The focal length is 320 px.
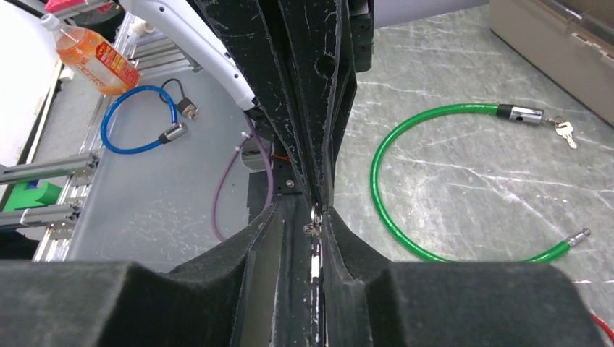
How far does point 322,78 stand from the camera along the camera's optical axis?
0.412 ft

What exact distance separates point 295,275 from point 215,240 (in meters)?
0.154

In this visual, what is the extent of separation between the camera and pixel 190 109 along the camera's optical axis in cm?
66.1

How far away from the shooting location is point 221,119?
642 mm

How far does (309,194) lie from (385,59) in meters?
0.514

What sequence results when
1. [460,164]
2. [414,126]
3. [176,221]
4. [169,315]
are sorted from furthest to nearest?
[176,221]
[414,126]
[460,164]
[169,315]

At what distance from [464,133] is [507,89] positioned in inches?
4.24

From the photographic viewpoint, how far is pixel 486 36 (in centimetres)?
55.8

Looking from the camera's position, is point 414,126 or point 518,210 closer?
point 518,210

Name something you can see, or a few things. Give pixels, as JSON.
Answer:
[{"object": "green cable lock", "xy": [373, 178]}]

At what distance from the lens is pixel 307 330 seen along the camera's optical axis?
420 millimetres

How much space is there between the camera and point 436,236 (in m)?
0.431

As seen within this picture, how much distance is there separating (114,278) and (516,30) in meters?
0.628

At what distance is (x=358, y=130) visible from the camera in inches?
21.39

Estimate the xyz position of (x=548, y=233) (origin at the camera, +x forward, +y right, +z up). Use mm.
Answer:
(396, 300, -78)

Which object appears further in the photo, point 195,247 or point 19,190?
point 19,190

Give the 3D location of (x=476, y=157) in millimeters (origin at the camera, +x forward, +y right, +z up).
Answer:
(465, 243, 21)

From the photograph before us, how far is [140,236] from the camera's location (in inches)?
22.30
